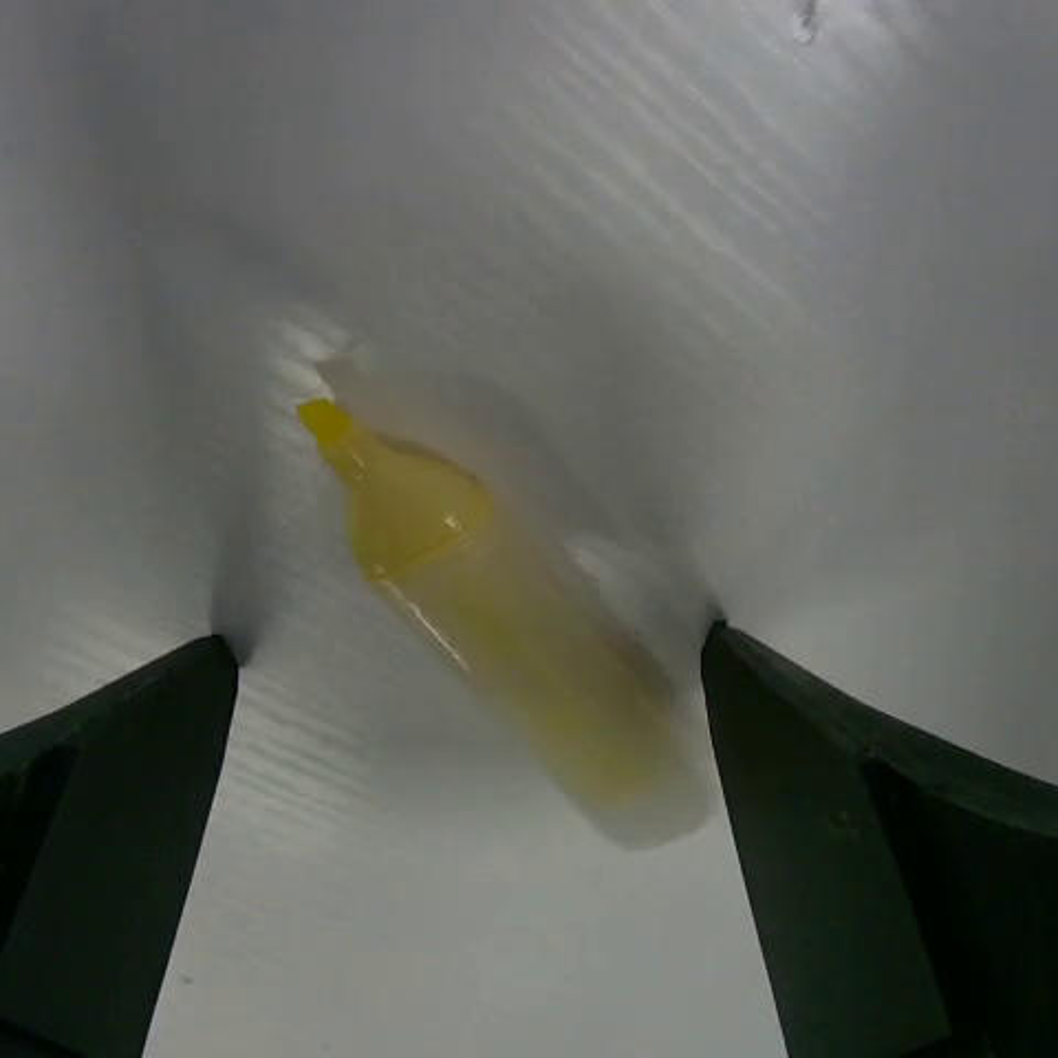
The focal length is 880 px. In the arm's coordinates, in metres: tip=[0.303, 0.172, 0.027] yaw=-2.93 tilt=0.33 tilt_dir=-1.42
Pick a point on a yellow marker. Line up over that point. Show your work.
Yellow marker: pixel (530, 638)
Where the gripper would land: (467, 646)
Offset right in the image ≈ 0.011 m
Offset up in the image ≈ 0.004 m
Image right, in the arm's axes = (cos(yaw), sin(yaw)) = (cos(-2.93), sin(-2.93)) = (-0.978, -0.210)
Image up, in the arm's axes = (-sin(yaw), cos(yaw)) = (0.210, -0.978)
Move = offset right · image right + offset up · image up = 0.011 · (-0.978, -0.210) + 0.004 · (0.210, -0.978) = (-0.010, -0.006) m
Target = tip + move = (0.303, 0.172) + (-0.010, -0.006) = (0.293, 0.166) m
Distance to move = √((-0.010)² + (-0.006)²) = 0.012 m
Lined up already (within 0.02 m)? 0.012 < 0.02, so yes
